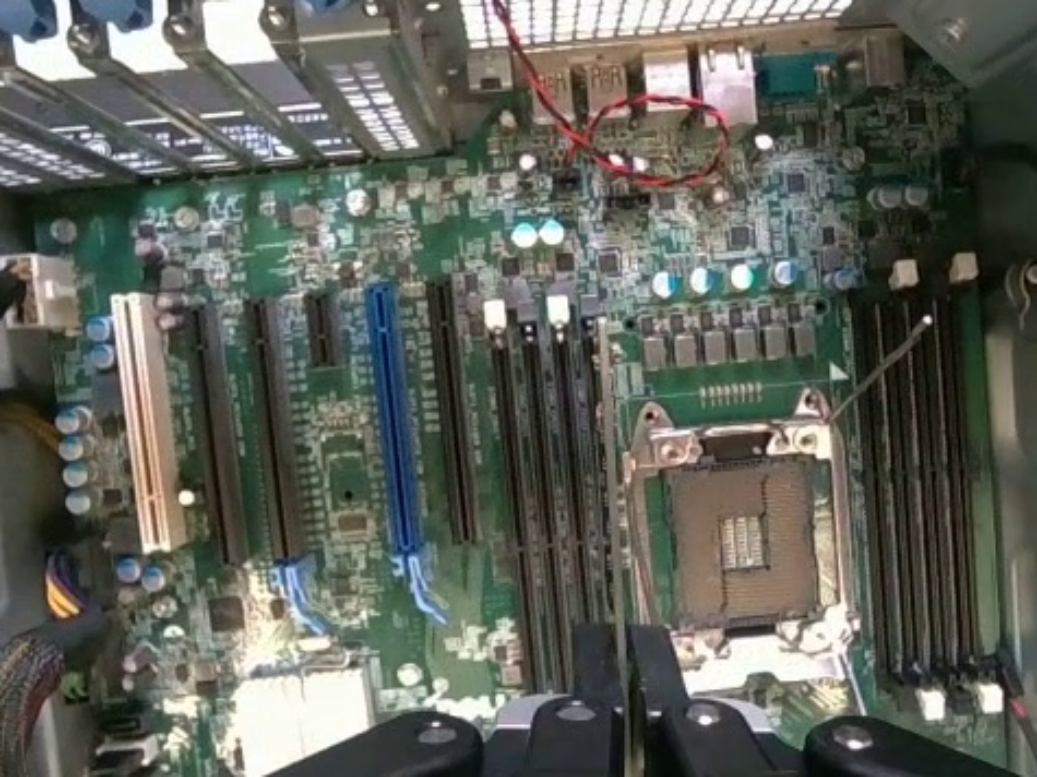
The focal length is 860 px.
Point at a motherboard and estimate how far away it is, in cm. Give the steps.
Position in the image: (402, 422)
Edge pixels: (64, 466), (983, 403)
Size in pixels = sqrt((983 - 64)^2 + (466 - 403)^2) = 921 px
Real size: about 32.1 cm
Depth = focal length * real size / size in pixels = 860 * 32.1 / 921 = 30.0 cm
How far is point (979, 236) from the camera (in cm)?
30.0
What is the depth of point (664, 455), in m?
0.296
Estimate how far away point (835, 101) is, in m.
0.297
